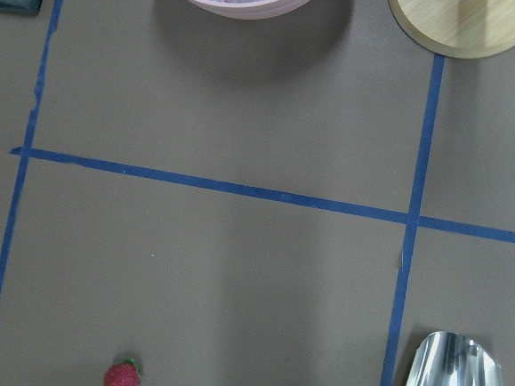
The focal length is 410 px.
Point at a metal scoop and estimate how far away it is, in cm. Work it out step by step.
Pixel: (449, 358)
Edges: (414, 358), (492, 358)
Size in the image = 492 - 414 = 78 px
Physical size: about 6.6 cm
Distance = focal length * physical size / size in the image = 410 * 6.6 / 78 = 34.7 cm
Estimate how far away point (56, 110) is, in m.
0.432
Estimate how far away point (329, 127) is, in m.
0.396
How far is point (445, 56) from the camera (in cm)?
38.8
